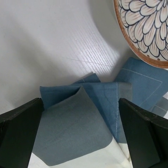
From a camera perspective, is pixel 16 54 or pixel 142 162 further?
pixel 16 54

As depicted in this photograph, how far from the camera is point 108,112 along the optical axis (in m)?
0.192

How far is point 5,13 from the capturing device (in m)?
0.153

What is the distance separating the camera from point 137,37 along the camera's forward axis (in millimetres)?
196

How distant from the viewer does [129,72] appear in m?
0.198

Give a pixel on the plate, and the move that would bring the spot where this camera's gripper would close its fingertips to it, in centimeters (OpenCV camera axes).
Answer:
[158,28], offset (11.9, -10.4, 6.0)

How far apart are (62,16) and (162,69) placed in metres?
0.156

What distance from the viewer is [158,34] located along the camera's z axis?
0.694ft

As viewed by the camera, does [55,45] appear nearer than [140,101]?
Yes

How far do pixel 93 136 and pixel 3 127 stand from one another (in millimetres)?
115

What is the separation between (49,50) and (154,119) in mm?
144

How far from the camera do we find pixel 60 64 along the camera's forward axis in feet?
0.612

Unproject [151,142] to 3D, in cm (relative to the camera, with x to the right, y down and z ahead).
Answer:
(3.8, 3.3, 7.6)

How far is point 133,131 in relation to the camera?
0.105m

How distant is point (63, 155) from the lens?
186 mm

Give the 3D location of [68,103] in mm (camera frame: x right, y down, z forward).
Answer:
(-16, 20, 139)

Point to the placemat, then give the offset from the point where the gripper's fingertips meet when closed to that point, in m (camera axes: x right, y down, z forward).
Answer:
(78, 122), offset (-0.002, 0.025, 0.003)

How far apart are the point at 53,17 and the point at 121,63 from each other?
0.388 feet

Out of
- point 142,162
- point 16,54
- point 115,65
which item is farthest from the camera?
point 115,65
